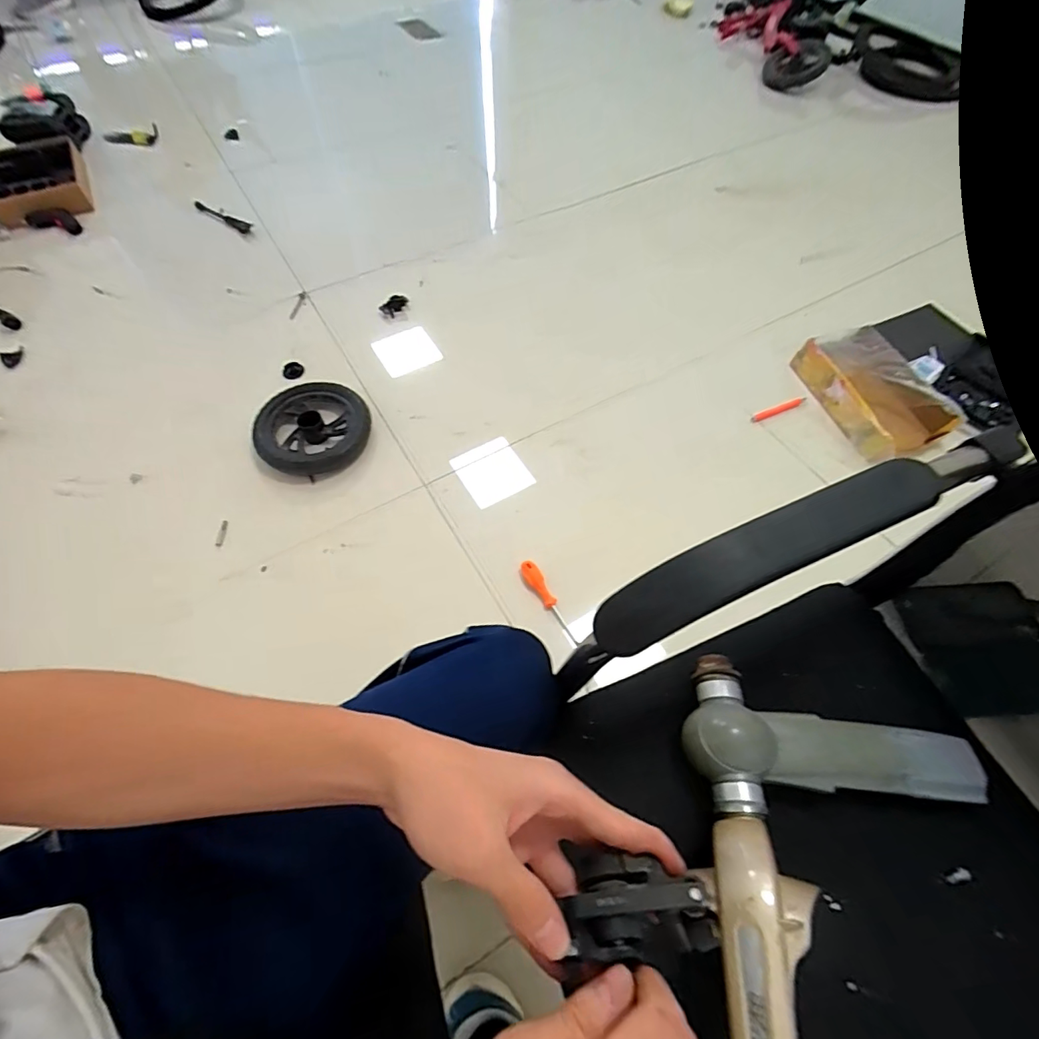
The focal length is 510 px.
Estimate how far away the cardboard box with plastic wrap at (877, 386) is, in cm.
131.2
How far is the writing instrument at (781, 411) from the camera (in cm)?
132.7
